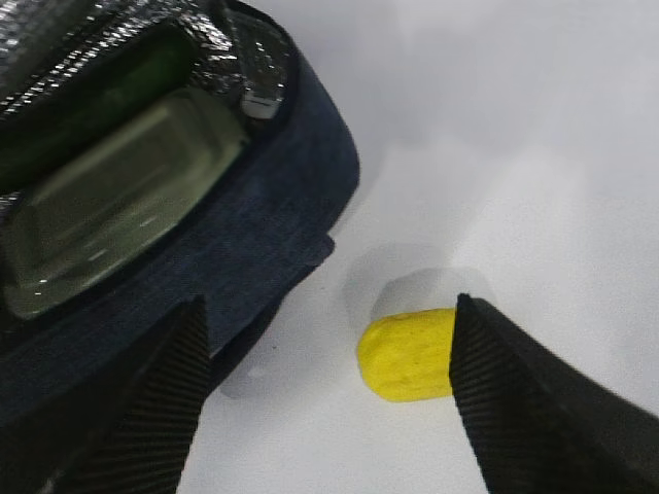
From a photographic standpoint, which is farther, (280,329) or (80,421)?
(280,329)

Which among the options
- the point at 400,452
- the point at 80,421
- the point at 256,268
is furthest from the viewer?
the point at 400,452

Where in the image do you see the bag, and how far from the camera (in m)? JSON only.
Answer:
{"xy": [258, 237], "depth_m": 0.191}

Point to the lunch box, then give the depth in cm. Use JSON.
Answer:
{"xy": [114, 197], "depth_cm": 25.3}

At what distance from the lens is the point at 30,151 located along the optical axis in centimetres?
27.4

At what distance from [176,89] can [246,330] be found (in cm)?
14.5

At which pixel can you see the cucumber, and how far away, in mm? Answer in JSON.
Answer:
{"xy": [129, 83], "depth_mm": 284}

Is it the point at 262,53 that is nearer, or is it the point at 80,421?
the point at 80,421

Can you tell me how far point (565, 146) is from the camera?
0.295 meters

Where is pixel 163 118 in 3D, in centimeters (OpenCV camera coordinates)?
(-9.1, -5.9, 27.4)

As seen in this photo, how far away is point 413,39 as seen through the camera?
334 mm

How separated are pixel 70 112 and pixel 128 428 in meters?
0.247

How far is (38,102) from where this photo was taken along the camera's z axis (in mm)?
281

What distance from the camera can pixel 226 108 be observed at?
27.4 cm

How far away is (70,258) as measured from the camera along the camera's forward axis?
0.241 m

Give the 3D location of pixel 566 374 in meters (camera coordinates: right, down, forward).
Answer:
(0.039, 0.024, 0.084)

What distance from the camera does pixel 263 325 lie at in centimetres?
29.1

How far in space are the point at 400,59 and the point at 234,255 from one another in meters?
0.202

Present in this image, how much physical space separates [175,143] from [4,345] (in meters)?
0.122

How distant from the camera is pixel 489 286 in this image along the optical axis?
0.279 metres
